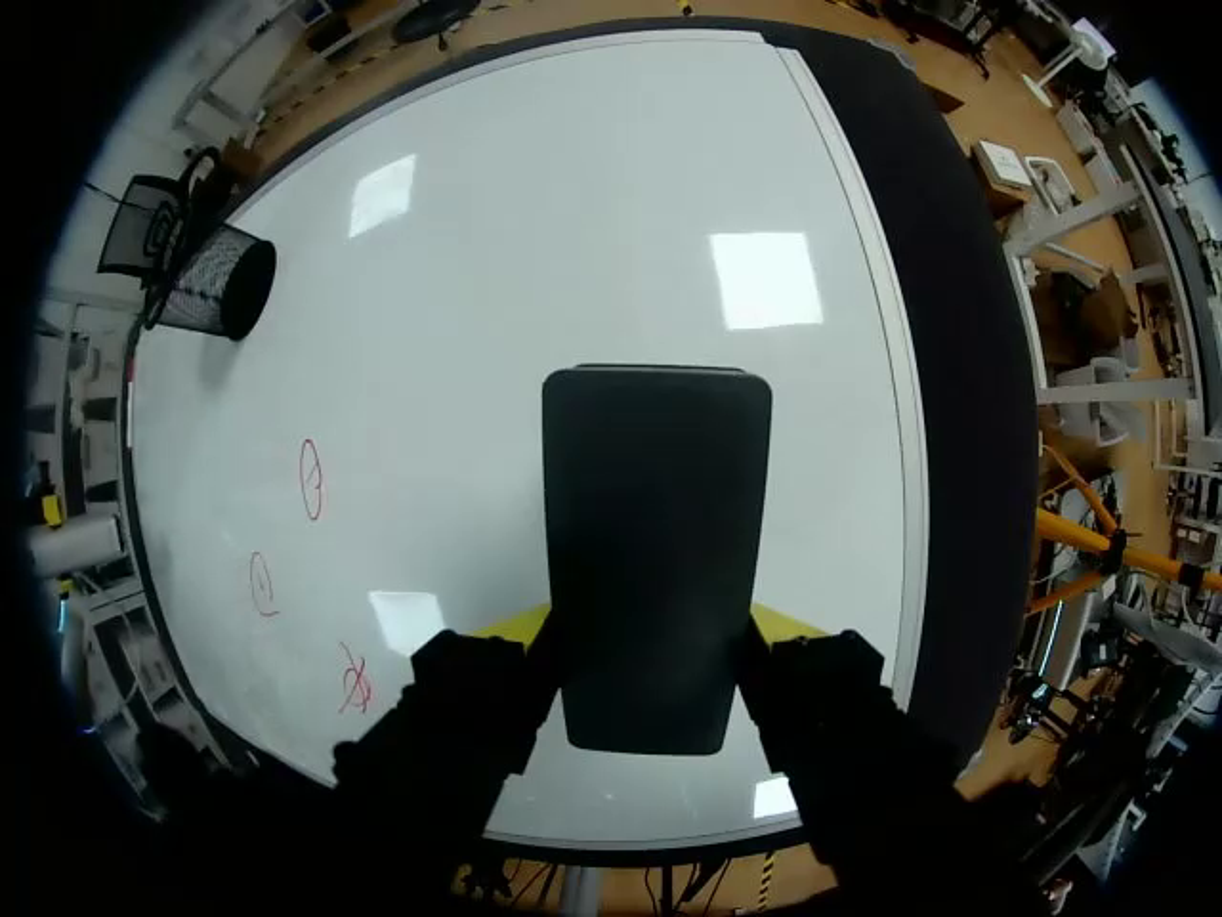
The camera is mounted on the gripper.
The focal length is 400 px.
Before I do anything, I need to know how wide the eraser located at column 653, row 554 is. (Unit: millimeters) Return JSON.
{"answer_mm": 50}
